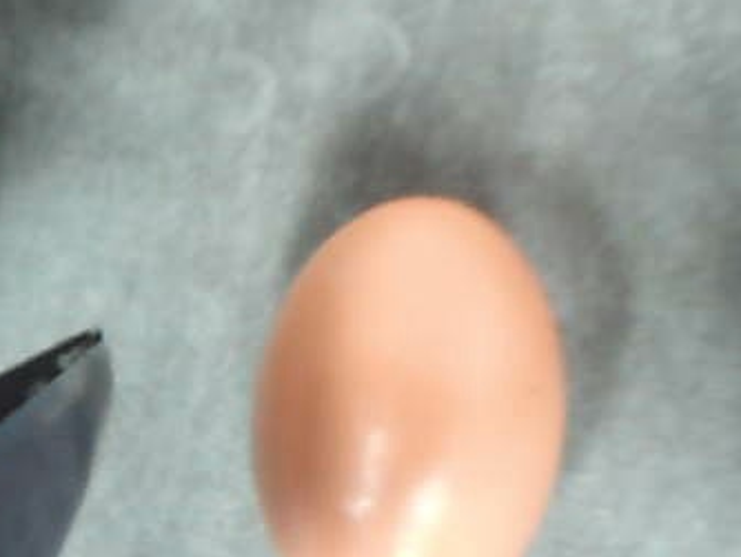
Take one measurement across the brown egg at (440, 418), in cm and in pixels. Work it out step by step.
Physical size ≈ 4.2 cm
Edges: (256, 418), (562, 418)
Apparent size = 562 − 256 = 306 px
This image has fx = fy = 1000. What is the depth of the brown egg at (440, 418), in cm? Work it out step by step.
Depth = focal length × physical size / apparent size = 1000 × 4.2 / 306 = 13.7 cm
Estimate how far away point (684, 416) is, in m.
0.157
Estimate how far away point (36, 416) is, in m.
0.107
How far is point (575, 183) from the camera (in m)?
0.164
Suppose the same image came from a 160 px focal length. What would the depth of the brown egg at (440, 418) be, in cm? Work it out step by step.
Depth = focal length × physical size / apparent size = 160 × 4.2 / 306 = 2.2 cm
